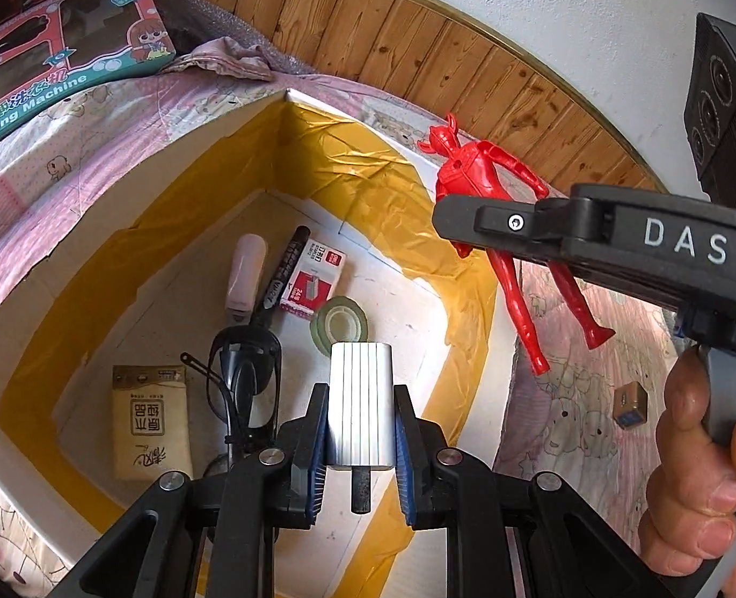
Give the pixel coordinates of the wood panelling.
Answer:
(414, 57)

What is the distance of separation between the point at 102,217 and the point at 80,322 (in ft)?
0.221

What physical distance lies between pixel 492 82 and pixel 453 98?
83 mm

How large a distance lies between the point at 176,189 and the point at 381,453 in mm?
197

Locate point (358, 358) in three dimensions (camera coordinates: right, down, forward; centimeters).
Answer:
(-0.3, 2.0, 10.9)

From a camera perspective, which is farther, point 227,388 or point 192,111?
point 192,111

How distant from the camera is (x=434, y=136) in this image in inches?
5.35

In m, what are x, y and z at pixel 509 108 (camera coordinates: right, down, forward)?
(0.272, -0.366, 0.515)

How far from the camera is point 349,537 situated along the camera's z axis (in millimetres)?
188

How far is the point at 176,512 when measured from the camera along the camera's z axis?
0.053 meters

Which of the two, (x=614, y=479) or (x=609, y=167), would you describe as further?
(x=609, y=167)

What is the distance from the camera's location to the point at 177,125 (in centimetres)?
32.9

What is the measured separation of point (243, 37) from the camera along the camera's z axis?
426mm

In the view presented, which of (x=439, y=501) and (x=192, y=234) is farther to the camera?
(x=192, y=234)

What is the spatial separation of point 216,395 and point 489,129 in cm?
64.2

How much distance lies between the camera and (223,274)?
25.4cm

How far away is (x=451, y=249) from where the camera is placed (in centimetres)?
28.5

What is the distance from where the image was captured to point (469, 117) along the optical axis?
55.1 centimetres
